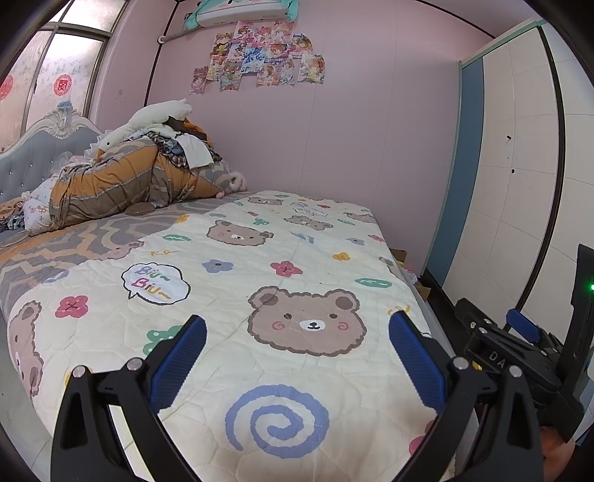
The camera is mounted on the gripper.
Relative to the camera, the spot at (319, 430) sits at a depth of 20.1 centimeters.
In the depth comparison of the spot at (402, 167) and the spot at (167, 260), the closer one is the spot at (167, 260).
Of the spot at (210, 277) and the spot at (435, 224), nearest the camera position is the spot at (210, 277).
From the viewpoint of this photo, the spot at (401, 188) is 163.8 centimeters away.
Relative to the camera, the spot at (396, 303) sits at a depth of 48.7 centimeters.
The estimated distance from the spot at (435, 224) to the spot at (396, 303) is 156.4 centimeters.
The spot at (401, 188) and the spot at (210, 277) are 164.3 centimeters apart.
